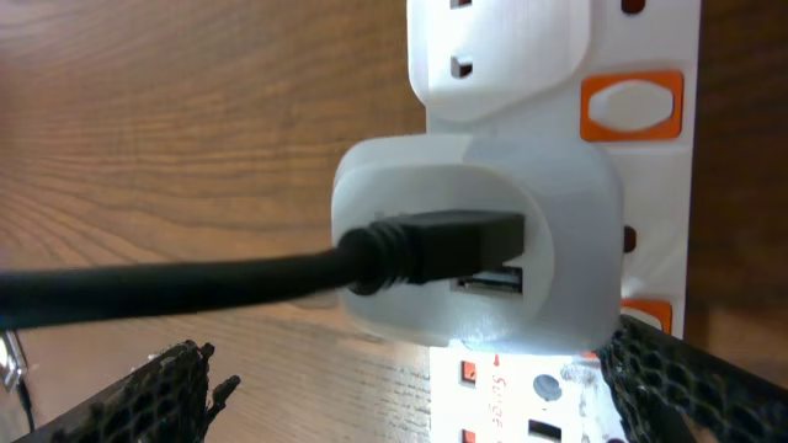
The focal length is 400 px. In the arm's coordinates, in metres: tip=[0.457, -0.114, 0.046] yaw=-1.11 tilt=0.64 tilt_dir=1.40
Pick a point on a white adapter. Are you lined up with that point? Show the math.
White adapter: at (537, 307)
Spot straight below the gripper: (473, 308)
Error right in the picture ~ 0.033 m
Error up in the picture ~ 0.020 m
Picture right, in the arm's axes = (cos(yaw), sin(yaw)) = (cos(-1.11), sin(-1.11)) = (0.445, -0.896)
Picture up, in the arm's axes = (-sin(yaw), cos(yaw)) = (0.896, 0.445)
Move = error right * picture right + error up * picture up = 0.033 * (0.445, -0.896) + 0.020 * (0.896, 0.445) = (0.033, -0.021) m
Target = tip + move = (0.457, -0.114) + (0.033, -0.021) = (0.490, -0.135) m
Length of the move = sqrt(0.033**2 + (-0.021)**2) = 0.039 m
Lined up (within 0.02 m)? 0.039 >= 0.02, so no
